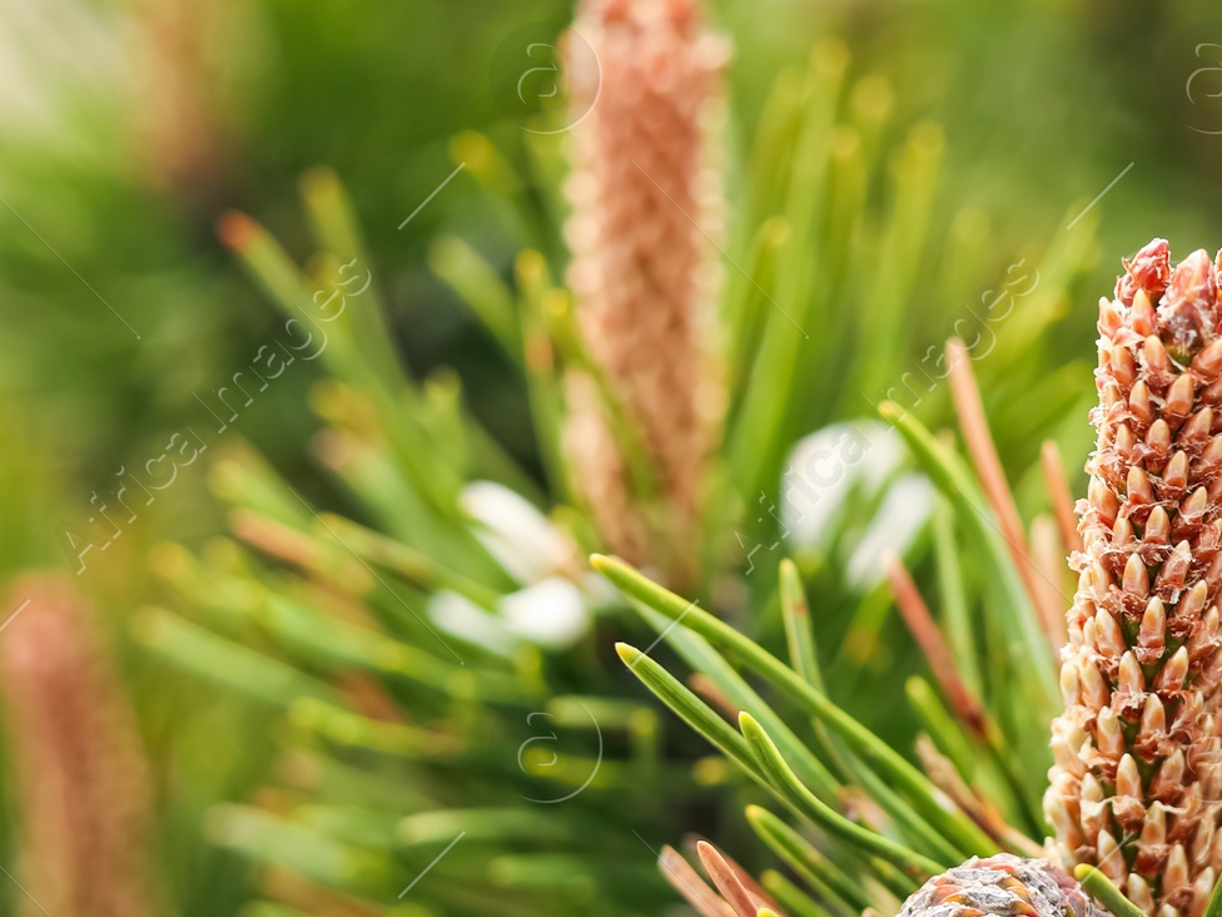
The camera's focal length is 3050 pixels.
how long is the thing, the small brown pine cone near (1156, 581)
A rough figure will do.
about 2 in
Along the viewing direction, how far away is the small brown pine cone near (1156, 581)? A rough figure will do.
about 10 in
